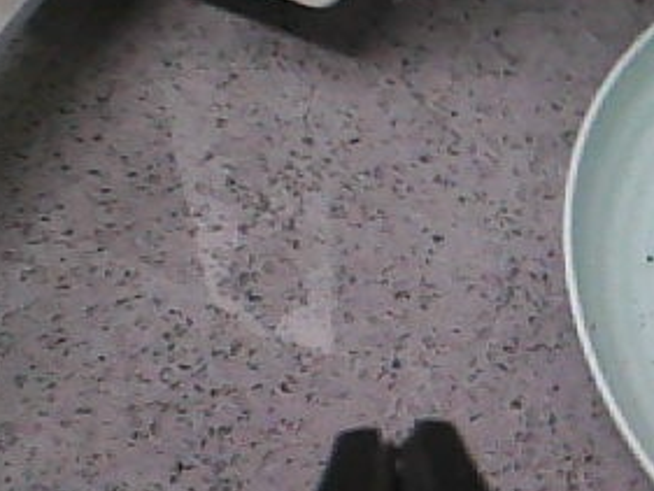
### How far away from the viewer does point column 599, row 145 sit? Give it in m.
0.289 m

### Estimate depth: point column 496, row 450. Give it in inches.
10.7 in

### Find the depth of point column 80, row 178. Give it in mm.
310 mm

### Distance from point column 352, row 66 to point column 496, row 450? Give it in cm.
11.9 cm

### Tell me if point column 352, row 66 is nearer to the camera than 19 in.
yes

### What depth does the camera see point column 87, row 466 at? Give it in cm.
27.1 cm

